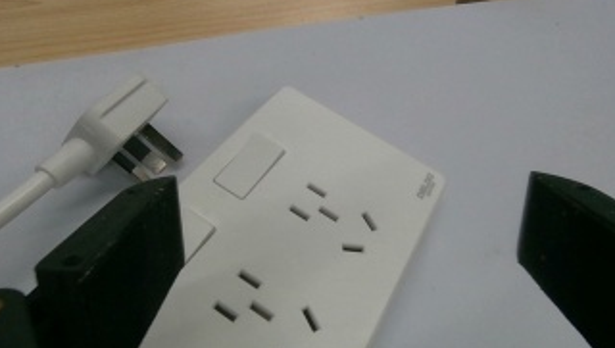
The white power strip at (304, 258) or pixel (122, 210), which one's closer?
Looks like pixel (122, 210).
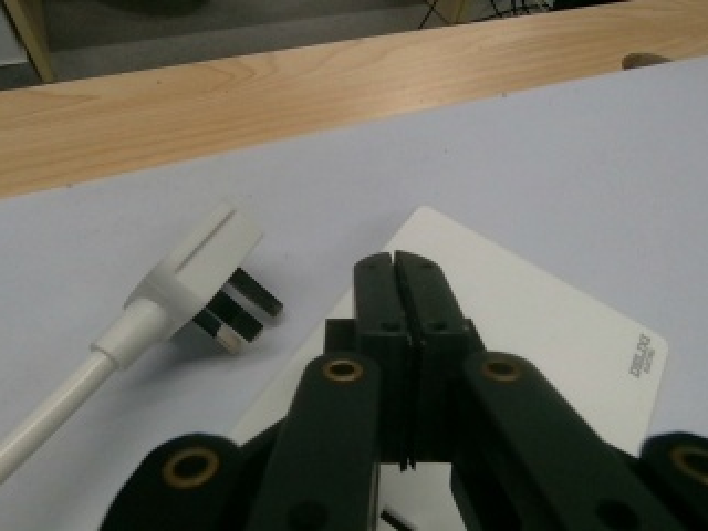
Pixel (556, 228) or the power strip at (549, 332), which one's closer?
Looks like the power strip at (549, 332).
